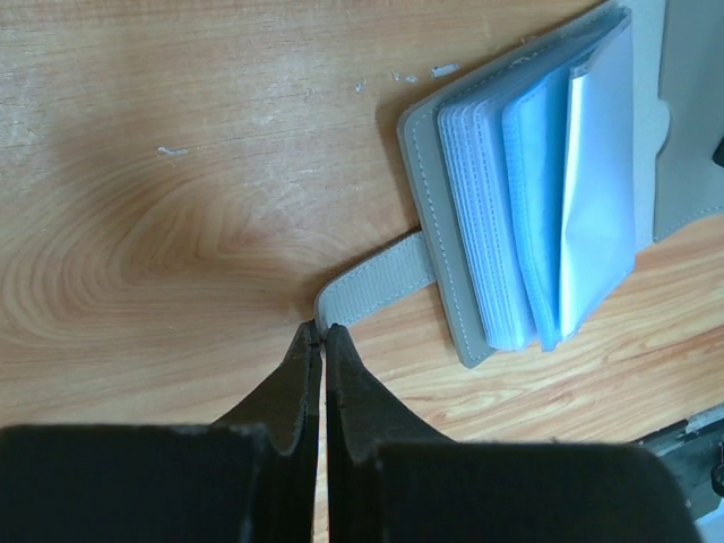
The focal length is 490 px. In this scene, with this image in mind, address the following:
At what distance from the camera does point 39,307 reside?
12.1cm

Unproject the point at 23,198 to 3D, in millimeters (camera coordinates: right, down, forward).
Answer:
(-80, -17, 109)

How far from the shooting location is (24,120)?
103 mm

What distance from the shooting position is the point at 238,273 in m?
0.142

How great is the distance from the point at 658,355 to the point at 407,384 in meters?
0.153

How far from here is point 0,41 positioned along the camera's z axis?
96 mm

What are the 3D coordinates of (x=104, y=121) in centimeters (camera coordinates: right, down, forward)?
(-6.0, -3.5, 11.0)

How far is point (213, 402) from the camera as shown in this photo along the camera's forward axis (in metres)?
0.157

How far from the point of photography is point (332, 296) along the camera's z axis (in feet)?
0.510

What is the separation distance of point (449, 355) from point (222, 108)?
126mm

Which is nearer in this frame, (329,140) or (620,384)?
(329,140)

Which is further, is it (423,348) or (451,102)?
(423,348)

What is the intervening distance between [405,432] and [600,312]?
179 mm

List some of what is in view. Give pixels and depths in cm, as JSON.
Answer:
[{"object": "fanned pale blue pockets", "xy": [541, 192], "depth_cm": 14.3}]

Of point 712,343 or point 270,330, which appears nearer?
point 270,330

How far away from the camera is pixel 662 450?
0.311 meters

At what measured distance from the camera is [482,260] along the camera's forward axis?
0.158 m

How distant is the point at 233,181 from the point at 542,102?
8.4 cm
